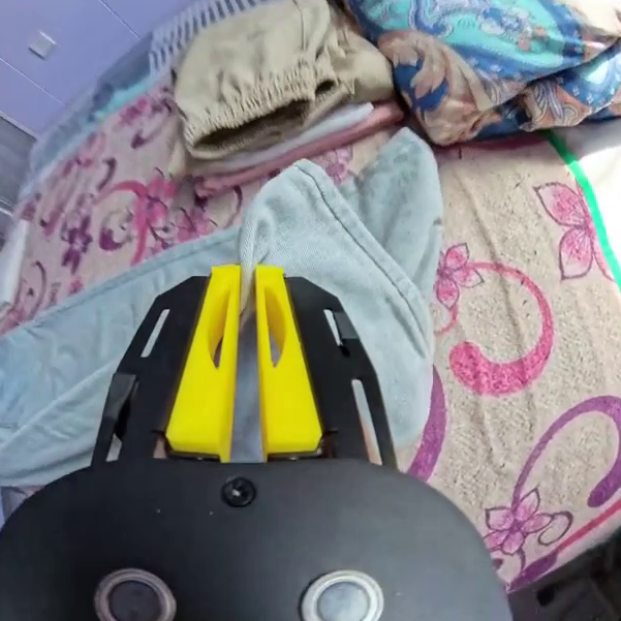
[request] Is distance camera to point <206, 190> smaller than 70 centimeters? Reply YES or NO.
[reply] YES
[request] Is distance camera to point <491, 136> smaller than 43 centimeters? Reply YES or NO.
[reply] YES
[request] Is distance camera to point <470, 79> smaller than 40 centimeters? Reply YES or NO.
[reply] YES
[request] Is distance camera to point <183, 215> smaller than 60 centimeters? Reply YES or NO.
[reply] YES
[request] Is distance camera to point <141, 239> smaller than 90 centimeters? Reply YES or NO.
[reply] YES
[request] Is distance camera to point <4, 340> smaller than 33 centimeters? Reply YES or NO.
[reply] NO
